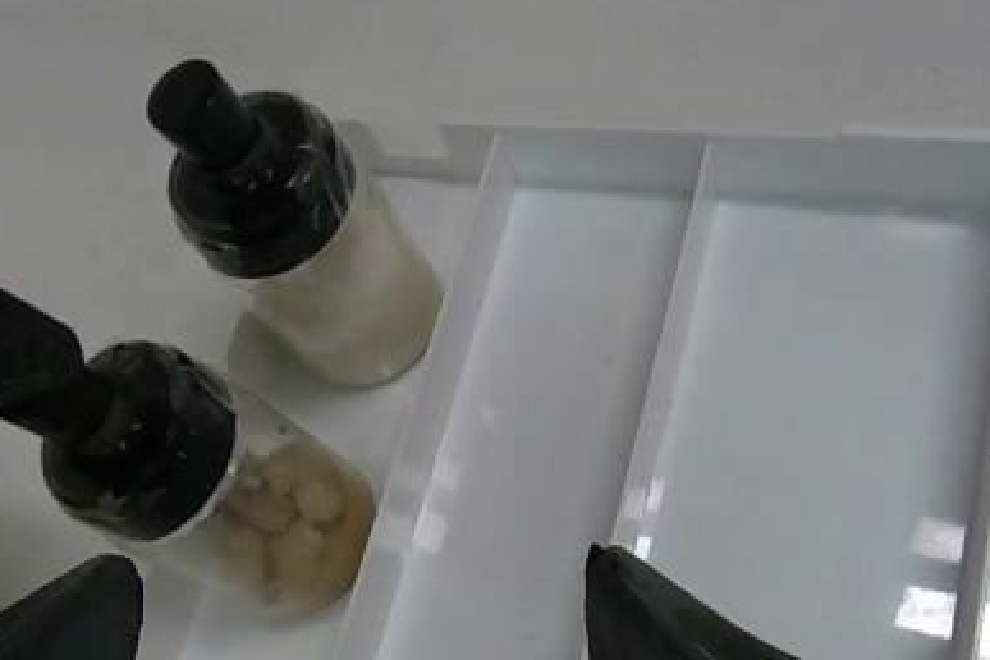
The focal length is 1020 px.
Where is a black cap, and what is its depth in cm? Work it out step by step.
Location: (195, 108)
Opposite edges: (164, 76), (243, 155)
Apparent size = √((243 - 164)² + (155 - 76)²) = 112 px
Physical size ≈ 3.1 cm
Distance = focal length × physical size / apparent size = 1020 × 3.1 / 112 = 28.2 cm
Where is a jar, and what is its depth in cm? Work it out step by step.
Location: (275, 203)
Opposite edges: (226, 275), (354, 161)
Apparent size = √((354 - 226)² + (275 - 161)²) = 171 px
Physical size ≈ 5.4 cm
Distance = focal length × physical size / apparent size = 1020 × 5.4 / 171 = 32.2 cm
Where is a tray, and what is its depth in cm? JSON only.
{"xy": [878, 385], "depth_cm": 33.3}
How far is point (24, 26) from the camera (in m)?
0.56
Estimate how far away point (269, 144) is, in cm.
30.4
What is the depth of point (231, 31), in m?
0.50
